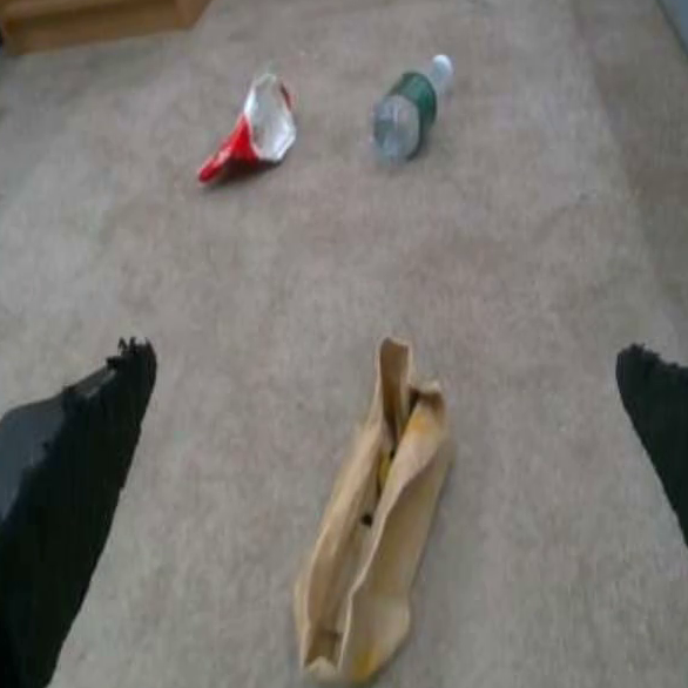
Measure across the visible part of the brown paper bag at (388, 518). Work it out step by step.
Real size ≈ 7.1 cm
Edge pixels: (328, 503), (428, 528)
Size in the image = √((428 - 328)² + (528 - 503)²) = 103 px
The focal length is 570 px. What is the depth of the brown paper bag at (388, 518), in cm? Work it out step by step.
Distance = focal length × real size / size in the image = 570 × 7.1 / 103 = 39.3 cm
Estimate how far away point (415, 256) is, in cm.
57.5
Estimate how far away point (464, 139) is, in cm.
69.3
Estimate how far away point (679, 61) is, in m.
0.721
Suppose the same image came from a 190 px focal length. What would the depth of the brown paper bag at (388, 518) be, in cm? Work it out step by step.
Distance = focal length × real size / size in the image = 190 × 7.1 / 103 = 13.1 cm
